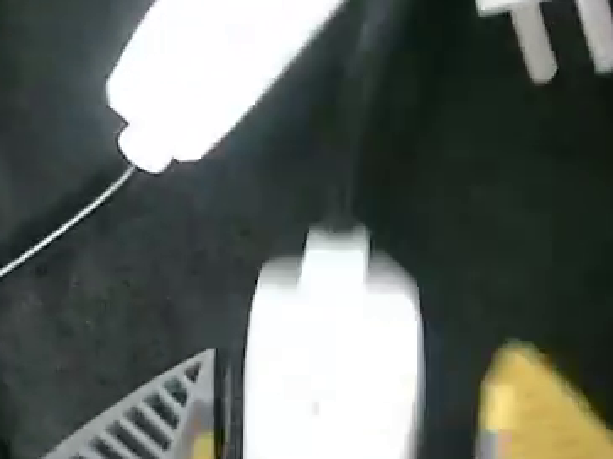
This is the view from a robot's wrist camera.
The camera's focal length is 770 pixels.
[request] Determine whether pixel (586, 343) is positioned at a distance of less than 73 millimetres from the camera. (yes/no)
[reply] no
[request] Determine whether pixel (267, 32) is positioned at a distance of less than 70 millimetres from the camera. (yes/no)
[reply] no
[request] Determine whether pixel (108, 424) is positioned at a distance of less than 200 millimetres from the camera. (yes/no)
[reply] yes
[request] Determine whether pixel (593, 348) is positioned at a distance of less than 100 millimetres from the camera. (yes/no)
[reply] no
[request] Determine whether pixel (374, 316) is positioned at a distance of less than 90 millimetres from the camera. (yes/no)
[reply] no
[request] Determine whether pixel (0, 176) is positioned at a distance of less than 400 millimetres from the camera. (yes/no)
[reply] yes
